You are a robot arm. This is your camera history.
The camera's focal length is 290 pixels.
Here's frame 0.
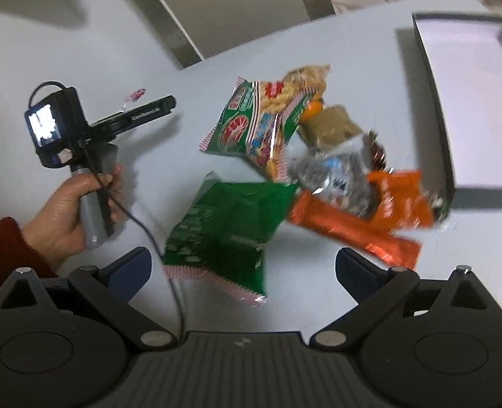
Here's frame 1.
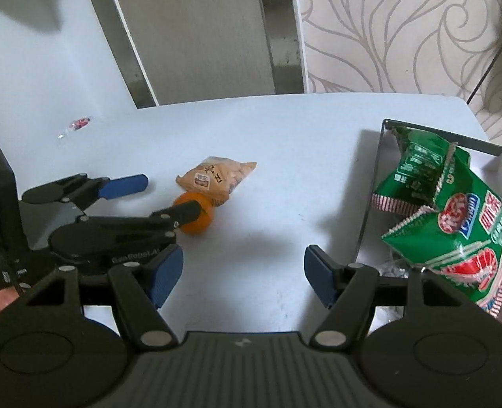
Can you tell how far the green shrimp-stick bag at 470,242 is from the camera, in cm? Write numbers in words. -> fifteen centimetres
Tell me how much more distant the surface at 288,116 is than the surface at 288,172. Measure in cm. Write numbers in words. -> seven centimetres
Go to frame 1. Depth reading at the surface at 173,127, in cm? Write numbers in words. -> forty-five centimetres
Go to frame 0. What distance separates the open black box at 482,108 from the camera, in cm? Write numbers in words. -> twenty-four centimetres
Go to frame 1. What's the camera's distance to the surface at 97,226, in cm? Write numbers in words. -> eighteen centimetres
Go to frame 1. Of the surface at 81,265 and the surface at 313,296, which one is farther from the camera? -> the surface at 313,296
